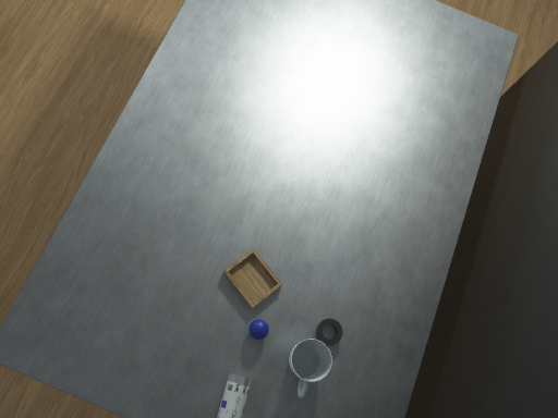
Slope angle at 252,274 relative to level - 0 degrees
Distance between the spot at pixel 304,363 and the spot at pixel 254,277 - 21 cm
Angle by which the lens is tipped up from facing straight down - 18 degrees
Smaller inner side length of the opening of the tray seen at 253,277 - 7 cm
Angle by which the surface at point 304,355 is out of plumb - 90 degrees
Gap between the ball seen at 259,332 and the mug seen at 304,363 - 6 cm
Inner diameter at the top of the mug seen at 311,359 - 8 cm
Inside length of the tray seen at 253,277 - 9 cm
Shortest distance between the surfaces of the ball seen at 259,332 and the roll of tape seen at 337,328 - 10 cm
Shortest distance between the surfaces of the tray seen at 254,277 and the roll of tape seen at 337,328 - 11 cm
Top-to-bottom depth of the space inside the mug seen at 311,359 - 9 cm
